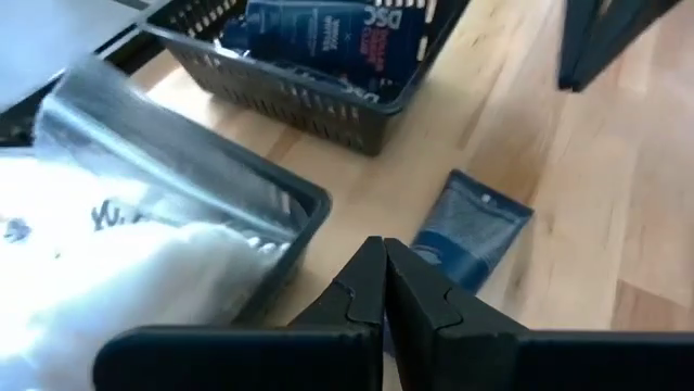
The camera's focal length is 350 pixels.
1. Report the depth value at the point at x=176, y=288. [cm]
10.0 centimetres from the camera.
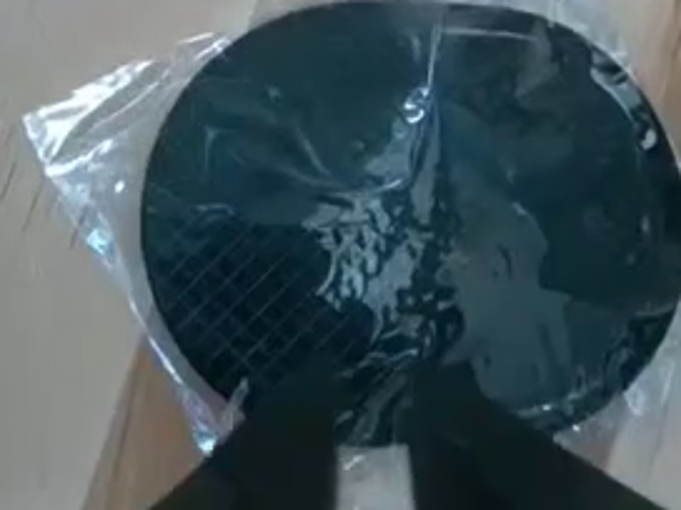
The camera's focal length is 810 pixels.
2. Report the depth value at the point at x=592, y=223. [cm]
14.5 centimetres from the camera.
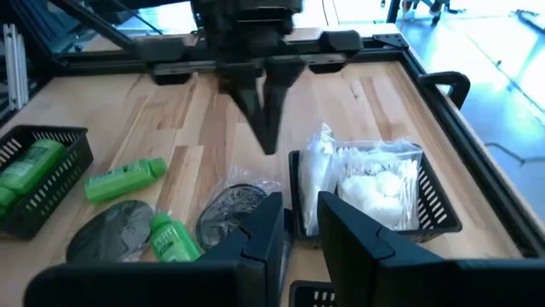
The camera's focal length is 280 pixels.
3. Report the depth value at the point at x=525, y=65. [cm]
206.4 centimetres from the camera.
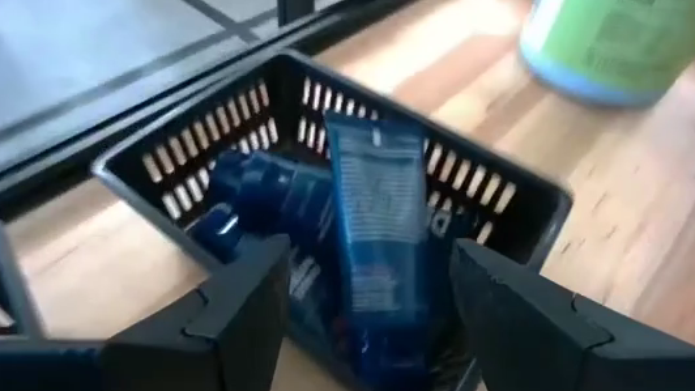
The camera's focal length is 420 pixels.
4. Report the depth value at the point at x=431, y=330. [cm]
15.0 centimetres from the camera.
